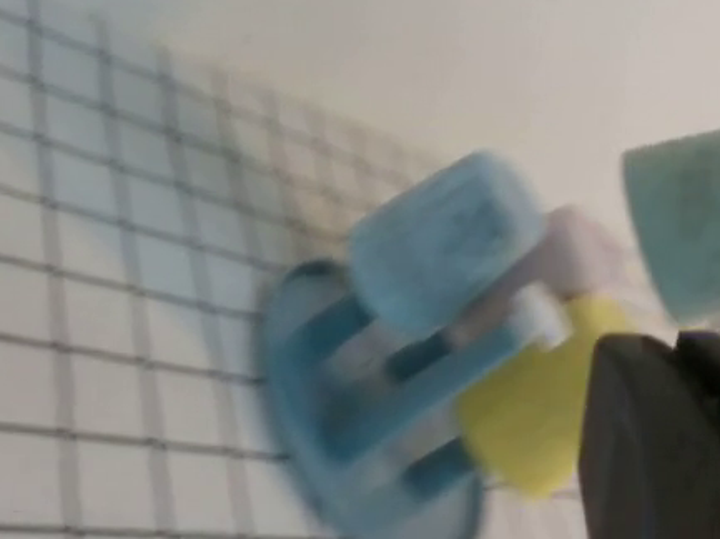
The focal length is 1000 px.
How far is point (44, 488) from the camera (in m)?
0.41
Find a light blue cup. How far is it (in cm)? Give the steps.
Location: (429, 252)
Opposite edges: (361, 300), (527, 190)
Size in the image = √((527 - 361)² + (300 - 190)²) = 199 px
Actual size ≈ 10.7 cm
Distance from the camera = focal length · actual size / size in the image = 1000 · 10.7 / 199 = 53.8 cm
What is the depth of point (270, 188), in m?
0.68
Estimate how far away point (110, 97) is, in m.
0.62
